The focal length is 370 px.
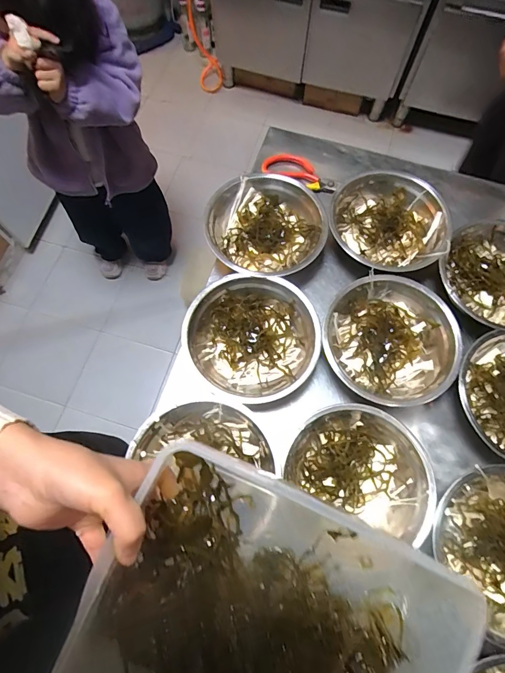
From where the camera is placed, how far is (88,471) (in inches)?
9.95

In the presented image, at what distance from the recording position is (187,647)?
1.037ft

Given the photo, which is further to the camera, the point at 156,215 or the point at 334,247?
the point at 156,215

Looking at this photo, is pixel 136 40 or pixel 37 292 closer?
pixel 37 292

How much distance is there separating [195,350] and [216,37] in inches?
96.00

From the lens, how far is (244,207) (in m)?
0.648

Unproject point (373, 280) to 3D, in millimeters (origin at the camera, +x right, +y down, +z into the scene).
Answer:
(184, -84, 568)

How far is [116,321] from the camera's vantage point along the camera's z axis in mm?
1499

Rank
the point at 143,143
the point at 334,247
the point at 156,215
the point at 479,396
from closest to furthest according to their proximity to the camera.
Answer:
the point at 479,396
the point at 334,247
the point at 143,143
the point at 156,215

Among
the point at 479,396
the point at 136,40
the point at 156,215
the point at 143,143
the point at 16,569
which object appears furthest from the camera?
the point at 136,40

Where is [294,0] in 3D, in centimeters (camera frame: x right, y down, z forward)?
(18.8, -150.4, 167.7)

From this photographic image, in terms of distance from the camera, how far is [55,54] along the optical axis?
2.118 ft

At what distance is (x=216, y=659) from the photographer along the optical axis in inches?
12.39

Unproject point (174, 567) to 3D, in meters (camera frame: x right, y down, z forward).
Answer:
(-0.069, 0.203, 0.330)

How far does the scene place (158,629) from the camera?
12.53 inches

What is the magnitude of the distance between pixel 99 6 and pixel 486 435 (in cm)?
101.1

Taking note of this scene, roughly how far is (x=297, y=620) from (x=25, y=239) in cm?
152.1

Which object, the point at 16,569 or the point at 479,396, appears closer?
the point at 16,569

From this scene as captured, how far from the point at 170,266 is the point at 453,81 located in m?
1.432

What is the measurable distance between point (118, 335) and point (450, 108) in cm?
177.5

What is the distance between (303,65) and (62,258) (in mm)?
1644

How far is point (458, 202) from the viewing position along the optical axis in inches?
28.52

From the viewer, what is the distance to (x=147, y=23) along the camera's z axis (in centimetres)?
205.3
